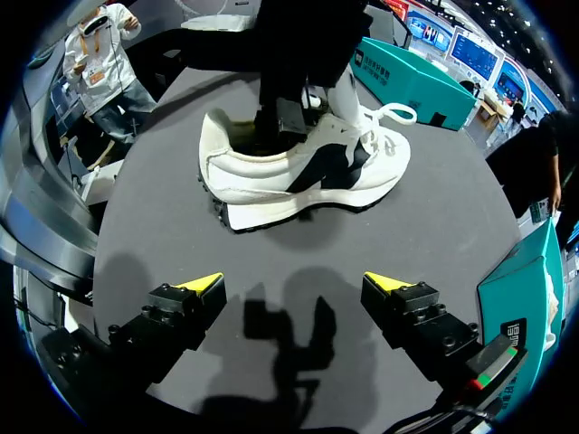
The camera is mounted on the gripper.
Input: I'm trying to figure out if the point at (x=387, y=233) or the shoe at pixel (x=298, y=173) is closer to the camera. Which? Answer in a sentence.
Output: The nearer one is the shoe at pixel (x=298, y=173).
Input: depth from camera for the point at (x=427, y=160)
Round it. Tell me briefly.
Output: Roughly 31 cm.
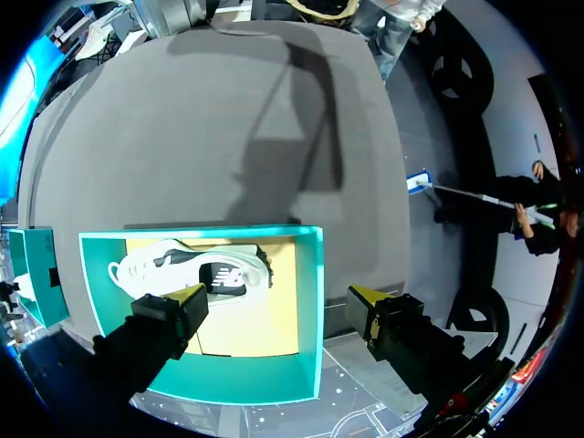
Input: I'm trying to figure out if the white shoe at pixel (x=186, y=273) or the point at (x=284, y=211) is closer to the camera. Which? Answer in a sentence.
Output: The nearer one is the white shoe at pixel (x=186, y=273).
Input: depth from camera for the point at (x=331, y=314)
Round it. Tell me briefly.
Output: Roughly 37 cm.
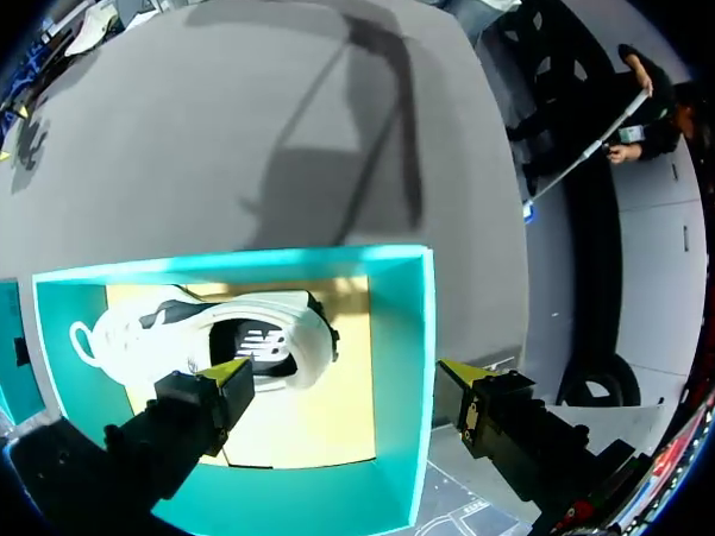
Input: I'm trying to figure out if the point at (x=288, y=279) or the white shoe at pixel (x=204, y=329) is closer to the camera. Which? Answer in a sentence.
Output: The nearer one is the white shoe at pixel (x=204, y=329).
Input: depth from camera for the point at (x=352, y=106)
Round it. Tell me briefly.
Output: Roughly 29 cm.
